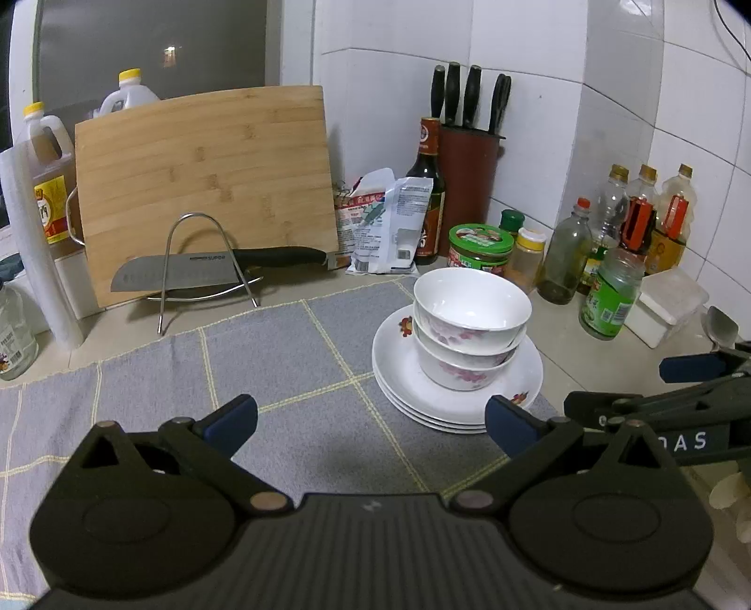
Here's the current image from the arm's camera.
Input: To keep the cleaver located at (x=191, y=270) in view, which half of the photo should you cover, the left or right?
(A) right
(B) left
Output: A
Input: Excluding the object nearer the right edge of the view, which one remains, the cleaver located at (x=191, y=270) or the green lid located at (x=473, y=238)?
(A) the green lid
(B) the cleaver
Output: B
